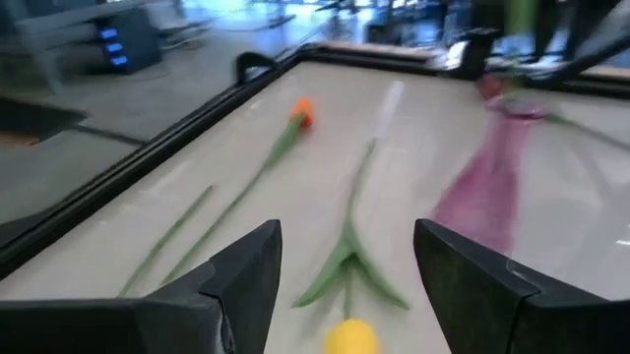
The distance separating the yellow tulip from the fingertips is 13.0 centimetres.
